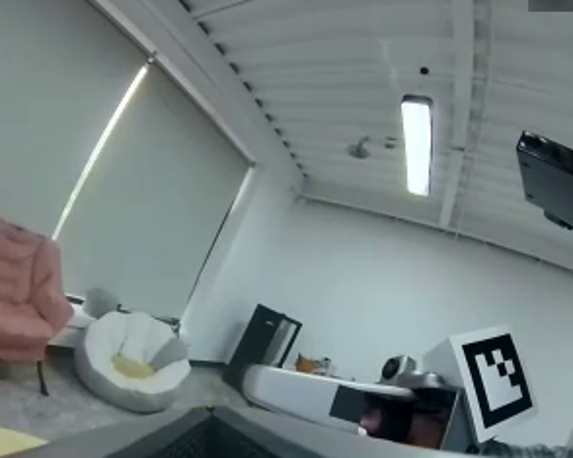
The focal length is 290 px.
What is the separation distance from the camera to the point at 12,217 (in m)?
1.40

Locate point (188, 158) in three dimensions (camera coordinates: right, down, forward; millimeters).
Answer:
(-913, -690, 2687)

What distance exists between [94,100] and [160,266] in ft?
5.21

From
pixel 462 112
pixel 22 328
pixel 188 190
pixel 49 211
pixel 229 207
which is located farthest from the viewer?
pixel 229 207

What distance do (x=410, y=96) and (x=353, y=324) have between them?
7.871ft

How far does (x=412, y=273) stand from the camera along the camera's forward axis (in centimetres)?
335.1

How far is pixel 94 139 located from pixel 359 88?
2.07 metres

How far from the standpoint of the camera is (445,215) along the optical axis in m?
3.21

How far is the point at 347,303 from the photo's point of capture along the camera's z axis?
11.185 feet

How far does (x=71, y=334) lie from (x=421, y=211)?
378.1cm

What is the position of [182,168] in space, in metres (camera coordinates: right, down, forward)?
(-0.959, -0.591, 2.646)

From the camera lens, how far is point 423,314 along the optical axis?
3127mm

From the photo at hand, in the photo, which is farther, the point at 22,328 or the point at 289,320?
the point at 289,320

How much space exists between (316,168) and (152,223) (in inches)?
86.97

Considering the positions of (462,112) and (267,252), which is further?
(267,252)

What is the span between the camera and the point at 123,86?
1971 millimetres

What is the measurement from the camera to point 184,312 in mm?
3016

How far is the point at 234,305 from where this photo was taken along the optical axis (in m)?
3.42

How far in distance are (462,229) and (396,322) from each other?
1292 mm

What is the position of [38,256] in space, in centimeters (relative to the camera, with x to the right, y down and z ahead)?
(-158.3, 14.2, 145.9)

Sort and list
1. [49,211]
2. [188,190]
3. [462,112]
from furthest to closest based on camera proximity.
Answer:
[188,190]
[462,112]
[49,211]

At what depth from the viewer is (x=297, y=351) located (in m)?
3.29

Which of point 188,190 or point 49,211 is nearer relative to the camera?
point 49,211
